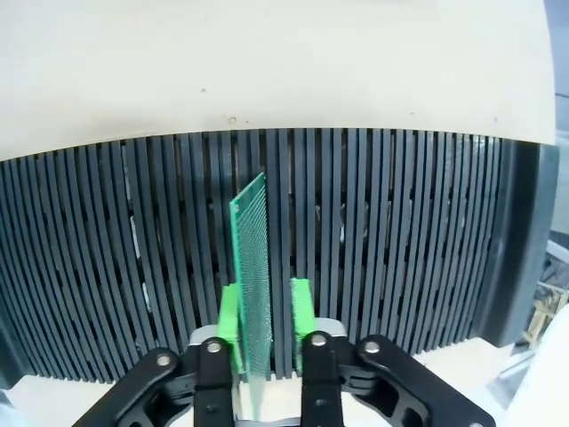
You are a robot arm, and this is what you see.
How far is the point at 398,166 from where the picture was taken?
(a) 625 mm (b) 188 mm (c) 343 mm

(b) 188 mm

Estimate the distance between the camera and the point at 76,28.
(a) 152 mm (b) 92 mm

(a) 152 mm

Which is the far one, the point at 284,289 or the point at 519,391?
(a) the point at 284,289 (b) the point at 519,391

(b) the point at 519,391

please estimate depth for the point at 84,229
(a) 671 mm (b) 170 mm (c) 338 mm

(b) 170 mm

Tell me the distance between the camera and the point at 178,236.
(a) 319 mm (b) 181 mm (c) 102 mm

(b) 181 mm

